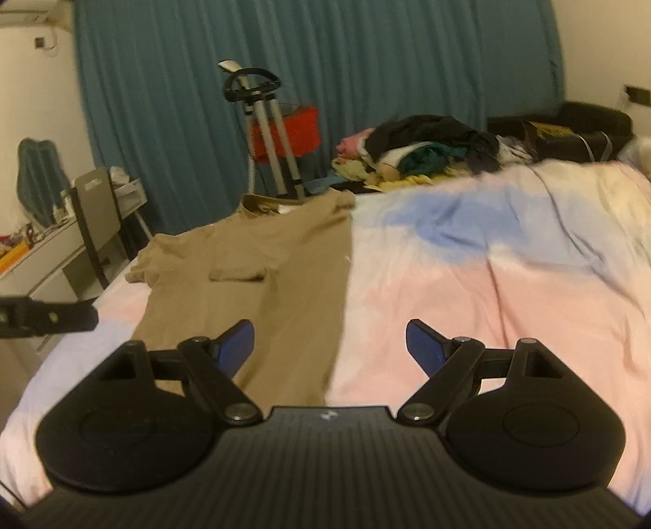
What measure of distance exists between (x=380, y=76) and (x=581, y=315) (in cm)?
147.7

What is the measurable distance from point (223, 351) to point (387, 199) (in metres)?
0.549

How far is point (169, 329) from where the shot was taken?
387 millimetres

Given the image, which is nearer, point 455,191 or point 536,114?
point 455,191

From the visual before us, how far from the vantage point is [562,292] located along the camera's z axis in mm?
291

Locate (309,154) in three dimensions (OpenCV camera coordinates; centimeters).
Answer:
(-10.7, -48.2, 143.3)

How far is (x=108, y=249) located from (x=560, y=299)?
1.858 m

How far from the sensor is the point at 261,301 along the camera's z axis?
40.0cm

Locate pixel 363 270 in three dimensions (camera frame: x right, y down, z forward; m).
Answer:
(0.048, 0.027, 0.431)

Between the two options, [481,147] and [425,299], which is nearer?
[425,299]

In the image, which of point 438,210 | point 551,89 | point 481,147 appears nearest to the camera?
point 438,210

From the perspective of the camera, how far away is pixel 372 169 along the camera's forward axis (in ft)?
4.236

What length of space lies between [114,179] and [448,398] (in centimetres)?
197.8

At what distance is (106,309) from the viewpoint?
473mm

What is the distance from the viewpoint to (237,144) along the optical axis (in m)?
1.556

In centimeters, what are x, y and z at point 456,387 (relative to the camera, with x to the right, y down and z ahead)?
(3.1, 3.4, 6.5)

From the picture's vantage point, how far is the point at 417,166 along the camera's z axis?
113.4cm

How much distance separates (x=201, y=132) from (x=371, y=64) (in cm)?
100.7

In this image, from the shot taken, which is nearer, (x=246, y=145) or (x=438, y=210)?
(x=438, y=210)

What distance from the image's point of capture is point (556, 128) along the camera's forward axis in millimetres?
1080

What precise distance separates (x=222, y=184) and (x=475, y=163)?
4.420 feet

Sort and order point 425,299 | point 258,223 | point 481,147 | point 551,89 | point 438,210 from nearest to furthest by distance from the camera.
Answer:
point 425,299 → point 438,210 → point 258,223 → point 481,147 → point 551,89

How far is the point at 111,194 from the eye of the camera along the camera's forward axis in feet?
3.978
